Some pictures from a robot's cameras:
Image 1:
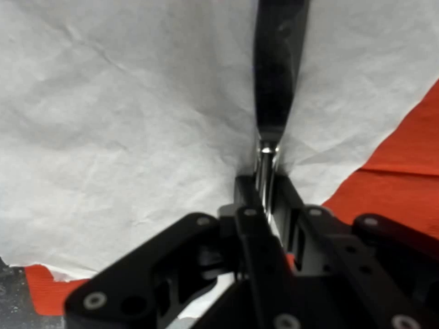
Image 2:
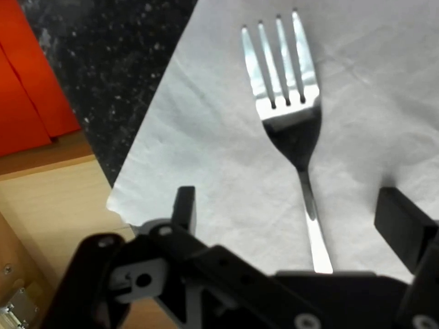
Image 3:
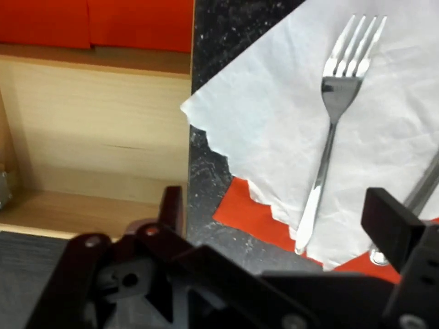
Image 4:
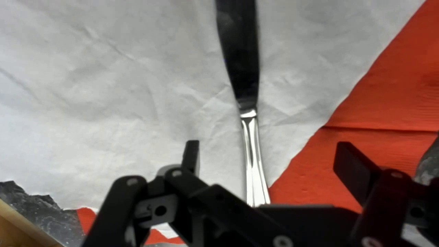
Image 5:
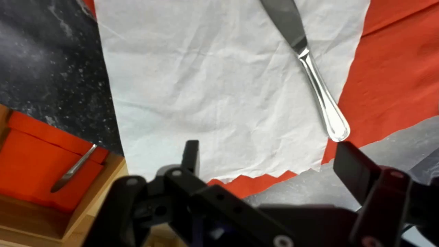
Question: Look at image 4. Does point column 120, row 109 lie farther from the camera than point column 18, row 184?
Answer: No

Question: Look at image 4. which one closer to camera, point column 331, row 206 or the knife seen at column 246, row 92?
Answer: The closer one is point column 331, row 206.

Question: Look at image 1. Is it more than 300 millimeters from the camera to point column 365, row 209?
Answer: No

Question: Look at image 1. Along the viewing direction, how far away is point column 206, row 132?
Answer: Estimated at 154 millimeters.

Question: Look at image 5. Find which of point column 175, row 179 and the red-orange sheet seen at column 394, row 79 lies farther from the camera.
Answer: It would be the red-orange sheet seen at column 394, row 79.

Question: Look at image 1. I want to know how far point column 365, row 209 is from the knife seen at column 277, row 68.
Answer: Roughly 96 millimeters.

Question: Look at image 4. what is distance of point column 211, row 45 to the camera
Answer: Depth: 134 millimeters.

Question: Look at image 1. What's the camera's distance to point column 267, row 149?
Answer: 156 millimeters or so.

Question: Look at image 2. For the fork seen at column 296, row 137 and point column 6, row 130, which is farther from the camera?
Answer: It's point column 6, row 130.

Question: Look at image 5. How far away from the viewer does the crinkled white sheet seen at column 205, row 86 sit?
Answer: 201 millimeters.

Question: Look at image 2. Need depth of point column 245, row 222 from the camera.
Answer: The camera is 179 millimeters from point column 245, row 222.

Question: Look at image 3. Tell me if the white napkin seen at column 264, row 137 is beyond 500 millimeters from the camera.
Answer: No

